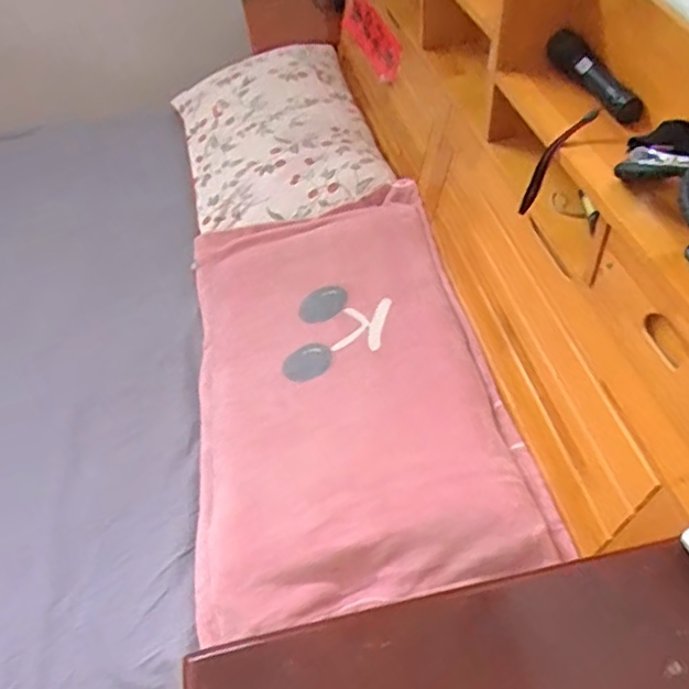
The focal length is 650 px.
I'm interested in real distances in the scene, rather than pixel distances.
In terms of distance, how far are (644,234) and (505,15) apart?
0.378 metres

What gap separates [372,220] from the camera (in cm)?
121.9

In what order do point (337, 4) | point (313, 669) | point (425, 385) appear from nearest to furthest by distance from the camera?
1. point (313, 669)
2. point (425, 385)
3. point (337, 4)

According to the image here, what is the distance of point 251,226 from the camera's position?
127.5 cm

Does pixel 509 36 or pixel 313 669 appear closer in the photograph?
pixel 313 669

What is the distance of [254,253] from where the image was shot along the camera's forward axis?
123.4cm

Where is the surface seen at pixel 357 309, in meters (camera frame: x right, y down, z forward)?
(0.021, -0.056, 1.059)

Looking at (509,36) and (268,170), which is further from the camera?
(268,170)

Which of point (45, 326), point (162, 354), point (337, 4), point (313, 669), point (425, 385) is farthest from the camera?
point (337, 4)

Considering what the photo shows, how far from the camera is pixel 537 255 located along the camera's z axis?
0.879 m

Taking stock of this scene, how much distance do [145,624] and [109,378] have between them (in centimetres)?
47.8

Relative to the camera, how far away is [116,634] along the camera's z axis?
82.9cm

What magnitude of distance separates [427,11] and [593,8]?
1.297 feet

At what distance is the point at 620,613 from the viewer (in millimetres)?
517

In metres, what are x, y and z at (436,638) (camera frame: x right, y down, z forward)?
(0.073, 0.234, 0.516)

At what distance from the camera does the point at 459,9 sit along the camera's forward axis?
3.665 feet

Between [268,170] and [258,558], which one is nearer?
[258,558]

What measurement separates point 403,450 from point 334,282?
0.363 metres

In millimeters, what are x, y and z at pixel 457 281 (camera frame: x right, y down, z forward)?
(190, -107, 1094)

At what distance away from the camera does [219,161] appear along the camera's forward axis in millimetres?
1458

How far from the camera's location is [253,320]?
1086 millimetres

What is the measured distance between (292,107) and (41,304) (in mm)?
699

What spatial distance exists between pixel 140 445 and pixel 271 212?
50.5 centimetres
